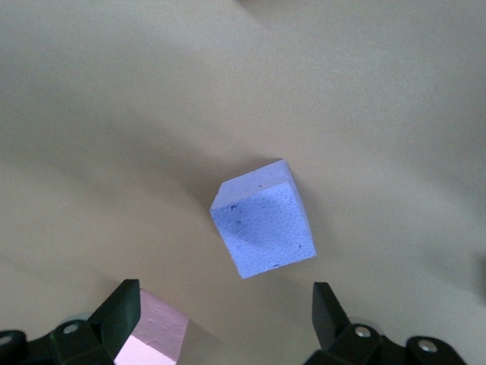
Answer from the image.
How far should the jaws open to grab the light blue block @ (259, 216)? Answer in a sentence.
The width across the light blue block @ (259, 216) works out to 0.060 m.

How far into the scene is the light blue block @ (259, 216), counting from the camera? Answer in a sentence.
In camera coordinates, the light blue block @ (259, 216) has a depth of 0.200 m.

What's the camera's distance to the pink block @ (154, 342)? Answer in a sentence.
Seen from the camera, the pink block @ (154, 342) lies at a depth of 0.258 m.

